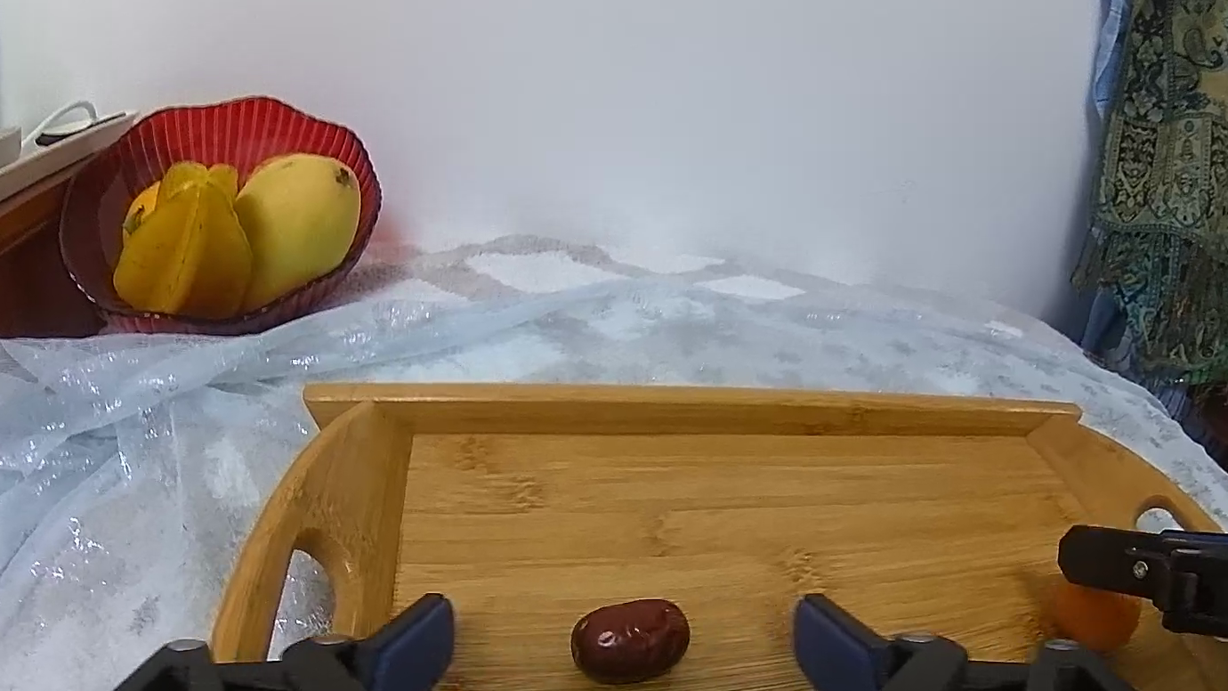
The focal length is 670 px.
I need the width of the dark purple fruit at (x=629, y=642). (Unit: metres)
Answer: 0.021 metres.
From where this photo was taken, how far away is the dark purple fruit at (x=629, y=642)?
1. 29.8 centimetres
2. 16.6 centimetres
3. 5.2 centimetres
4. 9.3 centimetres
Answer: 2
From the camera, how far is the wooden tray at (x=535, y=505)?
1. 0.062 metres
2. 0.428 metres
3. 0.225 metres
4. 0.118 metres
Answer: 3
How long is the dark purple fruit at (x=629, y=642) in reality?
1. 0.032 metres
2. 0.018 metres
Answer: 1
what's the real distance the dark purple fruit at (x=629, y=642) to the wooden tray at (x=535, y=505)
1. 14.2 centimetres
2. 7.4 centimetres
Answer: 2
